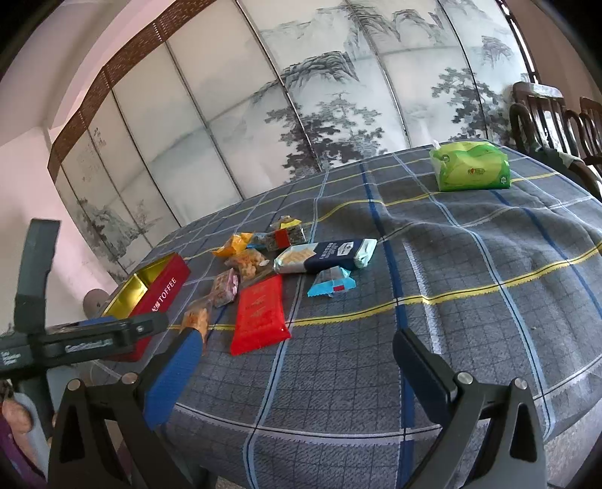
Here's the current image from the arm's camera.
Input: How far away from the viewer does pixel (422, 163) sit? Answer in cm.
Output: approx. 43.6cm
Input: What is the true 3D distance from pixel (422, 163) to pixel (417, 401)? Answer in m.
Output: approx. 0.496m
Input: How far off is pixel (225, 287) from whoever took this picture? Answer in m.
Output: approx. 0.285m
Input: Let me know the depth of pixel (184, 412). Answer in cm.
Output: approx. 16.1cm
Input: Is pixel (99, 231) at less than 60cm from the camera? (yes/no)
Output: no
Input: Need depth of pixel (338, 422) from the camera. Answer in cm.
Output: approx. 12.2cm
